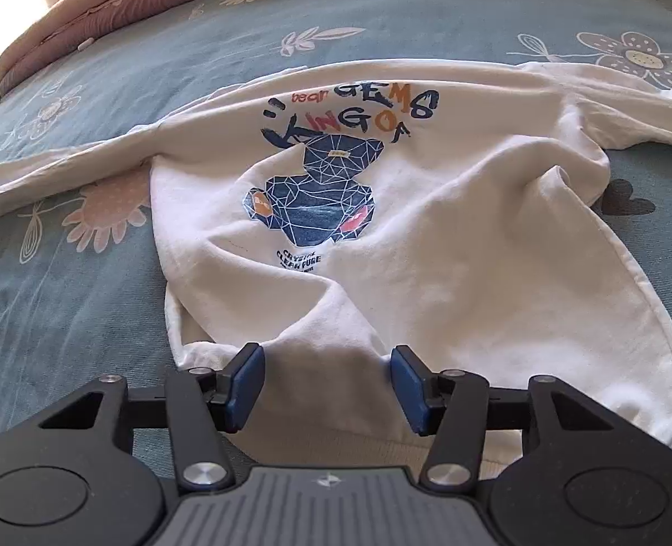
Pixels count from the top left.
Identify the one closer to the camera: the spot at pixel x=498, y=217 or the spot at pixel x=218, y=120. Answer: The spot at pixel x=498, y=217.
Identify the one closer to the camera: the spot at pixel x=247, y=268 or the spot at pixel x=352, y=236. Answer: The spot at pixel x=247, y=268.
Identify the one closer to the camera: the spot at pixel x=478, y=498 or the spot at pixel x=631, y=249. Answer: The spot at pixel x=478, y=498.
Depth of the spot at pixel x=8, y=333 from the viewer? [centimeters] Answer: Approx. 30.0 centimetres.
Checking: how far is the spot at pixel x=498, y=217 from the spot at pixel x=247, y=268? [centimeters] Answer: Approx. 14.3 centimetres.
